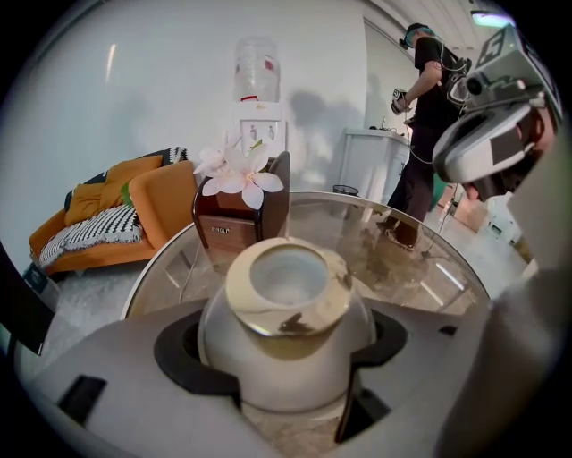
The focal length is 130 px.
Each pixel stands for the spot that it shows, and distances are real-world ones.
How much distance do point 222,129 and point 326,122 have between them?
35.93 inches

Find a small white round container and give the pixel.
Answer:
(285, 330)

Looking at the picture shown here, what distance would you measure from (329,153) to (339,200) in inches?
42.24

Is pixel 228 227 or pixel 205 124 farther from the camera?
pixel 205 124

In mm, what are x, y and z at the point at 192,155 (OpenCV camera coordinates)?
(-740, -585, 864)

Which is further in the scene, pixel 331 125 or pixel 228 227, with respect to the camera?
pixel 331 125

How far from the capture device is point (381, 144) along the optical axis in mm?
855

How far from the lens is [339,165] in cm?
132.8

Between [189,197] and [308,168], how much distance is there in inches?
41.96

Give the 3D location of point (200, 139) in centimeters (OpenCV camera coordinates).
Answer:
(-65.9, -69.4, 82.4)

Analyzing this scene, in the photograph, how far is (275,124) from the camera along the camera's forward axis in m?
0.700

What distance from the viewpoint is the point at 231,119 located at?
818 mm

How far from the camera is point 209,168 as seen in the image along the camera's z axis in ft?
0.471

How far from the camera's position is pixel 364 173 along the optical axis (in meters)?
1.107

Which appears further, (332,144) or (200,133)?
(332,144)

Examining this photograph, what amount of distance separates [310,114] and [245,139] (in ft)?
2.326

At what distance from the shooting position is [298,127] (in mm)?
1008

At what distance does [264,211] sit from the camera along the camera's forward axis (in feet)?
0.472
